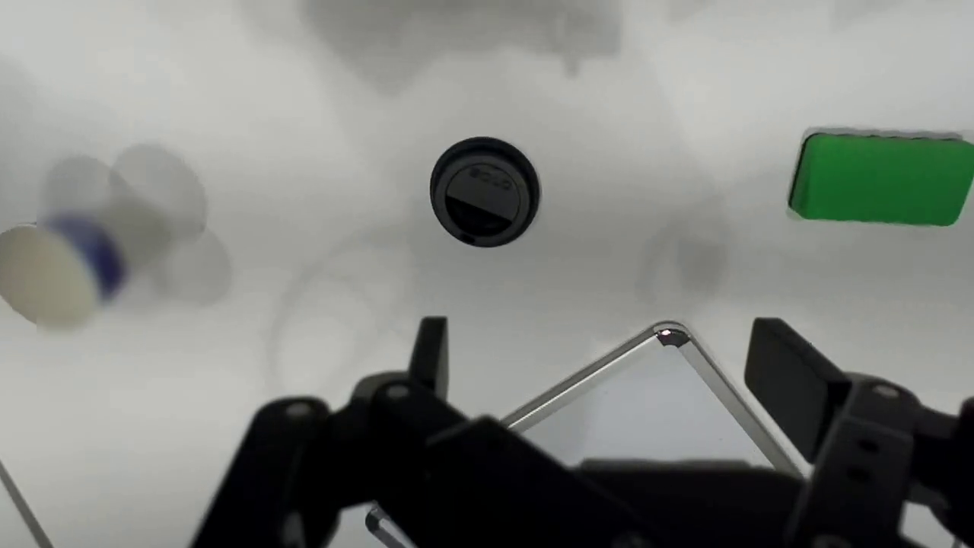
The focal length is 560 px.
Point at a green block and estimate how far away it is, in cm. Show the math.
Location: (882, 178)
Endpoints: (879, 223), (883, 131)
Span in the image = sqrt((883 - 879)^2 + (223 - 131)^2) = 92 px
Actual span: about 6.2 cm
Depth = focal length * actual span / span in the image = 560 * 6.2 / 92 = 37.7 cm
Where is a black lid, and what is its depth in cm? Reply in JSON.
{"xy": [484, 191], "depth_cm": 40.4}
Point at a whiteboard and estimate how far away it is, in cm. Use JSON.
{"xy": [647, 411], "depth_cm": 48.0}
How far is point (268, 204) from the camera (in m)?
0.423
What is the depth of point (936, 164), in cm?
36.8
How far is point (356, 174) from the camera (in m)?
0.409
